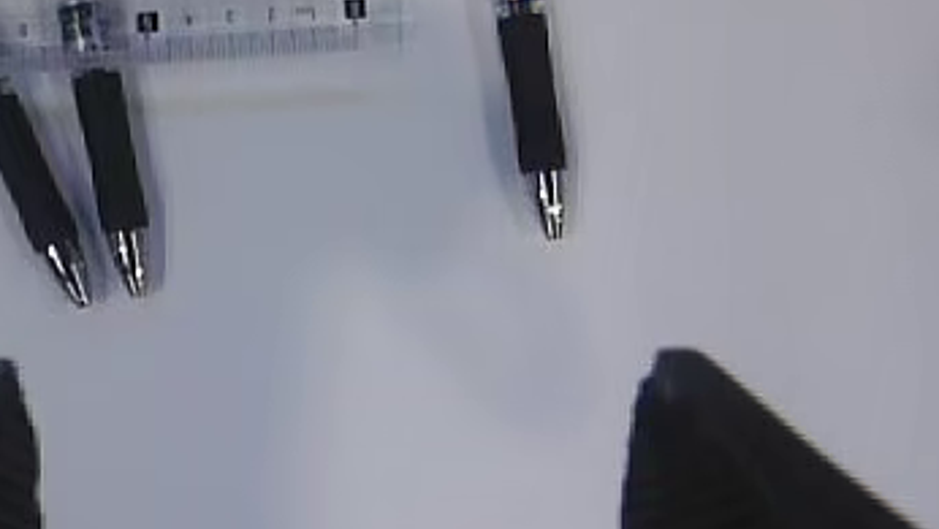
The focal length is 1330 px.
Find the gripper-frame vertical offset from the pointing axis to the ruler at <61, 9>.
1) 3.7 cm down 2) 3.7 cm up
1) 3.7 cm down
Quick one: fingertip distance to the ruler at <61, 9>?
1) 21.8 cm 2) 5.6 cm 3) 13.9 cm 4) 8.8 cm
1) 21.8 cm
